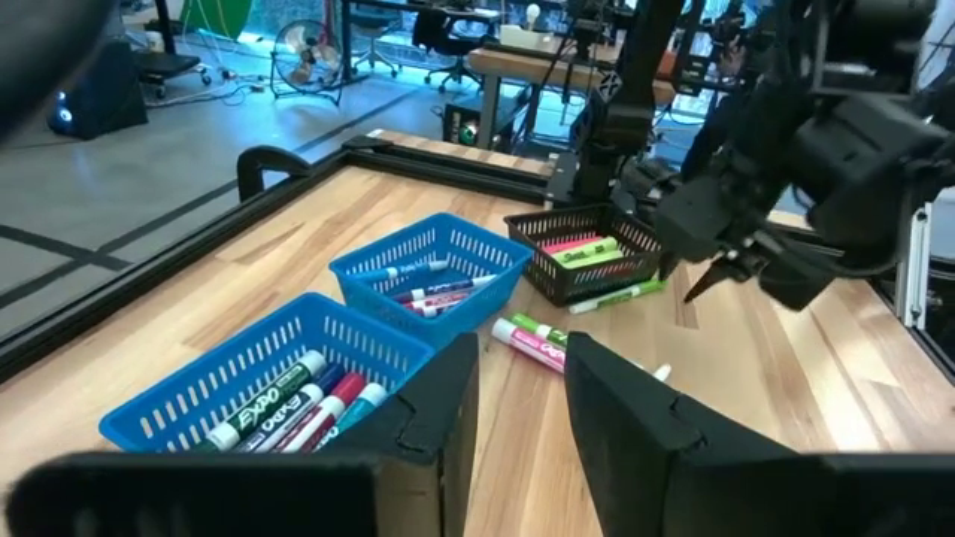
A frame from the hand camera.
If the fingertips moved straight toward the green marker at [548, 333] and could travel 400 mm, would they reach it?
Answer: Yes
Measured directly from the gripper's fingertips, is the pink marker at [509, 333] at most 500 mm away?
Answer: Yes
